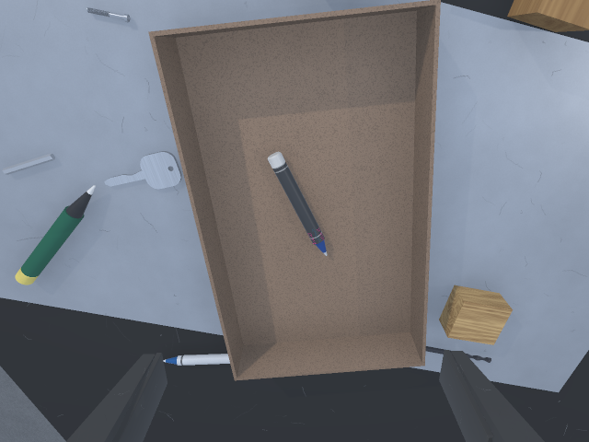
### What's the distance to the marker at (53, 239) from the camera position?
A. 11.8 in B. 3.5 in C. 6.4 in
A.

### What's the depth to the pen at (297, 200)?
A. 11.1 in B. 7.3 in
A.

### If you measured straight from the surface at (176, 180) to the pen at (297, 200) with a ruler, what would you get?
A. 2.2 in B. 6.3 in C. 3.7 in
C.

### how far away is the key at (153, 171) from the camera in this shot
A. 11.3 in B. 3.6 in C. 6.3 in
A.

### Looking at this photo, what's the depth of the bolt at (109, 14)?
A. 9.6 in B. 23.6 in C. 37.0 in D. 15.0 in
A.

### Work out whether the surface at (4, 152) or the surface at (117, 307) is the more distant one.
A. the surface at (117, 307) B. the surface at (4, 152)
A.

